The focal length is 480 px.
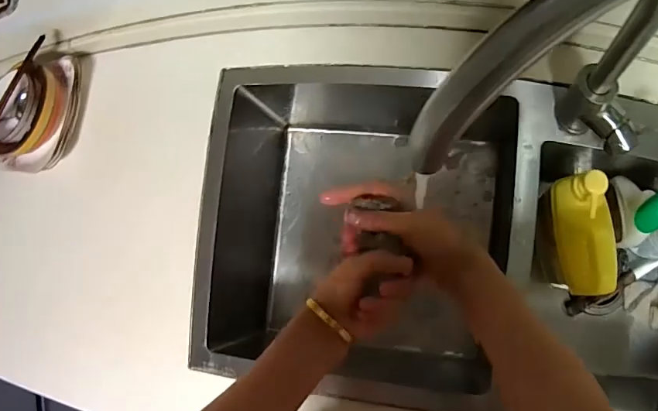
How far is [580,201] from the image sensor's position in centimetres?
50.7

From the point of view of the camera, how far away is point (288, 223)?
82.4 cm

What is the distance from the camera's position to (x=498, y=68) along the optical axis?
7.55 inches

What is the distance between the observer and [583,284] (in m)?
0.500

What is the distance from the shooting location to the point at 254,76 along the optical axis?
2.086ft

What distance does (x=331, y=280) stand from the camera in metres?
0.418

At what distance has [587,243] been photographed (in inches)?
19.51

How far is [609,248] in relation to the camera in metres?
0.488
